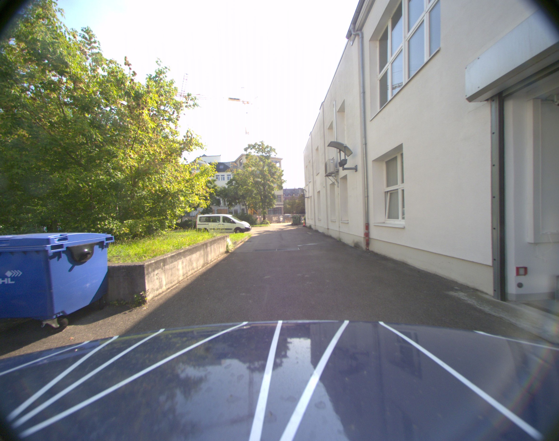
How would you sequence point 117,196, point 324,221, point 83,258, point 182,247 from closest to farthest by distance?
point 83,258 → point 182,247 → point 117,196 → point 324,221

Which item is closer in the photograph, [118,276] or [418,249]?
[118,276]

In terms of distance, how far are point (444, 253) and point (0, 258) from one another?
6910mm

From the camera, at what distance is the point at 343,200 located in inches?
401

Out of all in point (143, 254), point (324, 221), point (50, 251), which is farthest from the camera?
point (324, 221)

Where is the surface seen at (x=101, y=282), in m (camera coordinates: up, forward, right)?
(-1.01, 3.32, -3.03)

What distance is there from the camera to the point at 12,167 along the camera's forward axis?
4.42 metres

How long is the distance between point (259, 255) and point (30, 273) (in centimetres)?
677

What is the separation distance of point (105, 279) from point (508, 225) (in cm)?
647

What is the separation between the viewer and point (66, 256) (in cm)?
268

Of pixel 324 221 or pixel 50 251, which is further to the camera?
pixel 324 221

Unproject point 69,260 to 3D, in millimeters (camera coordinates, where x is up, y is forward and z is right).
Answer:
(-525, 2725, -2928)

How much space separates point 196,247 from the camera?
6.15 meters

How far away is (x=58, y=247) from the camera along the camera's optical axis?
2.71 meters

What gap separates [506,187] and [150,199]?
10.1m

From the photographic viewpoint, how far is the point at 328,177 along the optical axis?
1030 cm

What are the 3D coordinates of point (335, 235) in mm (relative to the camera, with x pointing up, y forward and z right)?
(-727, 11466, 3199)

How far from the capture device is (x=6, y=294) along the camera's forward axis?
7.80ft

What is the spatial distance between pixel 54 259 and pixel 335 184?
10.8 meters

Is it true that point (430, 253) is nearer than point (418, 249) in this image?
Yes

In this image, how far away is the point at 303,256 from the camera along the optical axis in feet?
26.8

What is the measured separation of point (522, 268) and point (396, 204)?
13.7 ft

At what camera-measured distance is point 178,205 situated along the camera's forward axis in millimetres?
8428
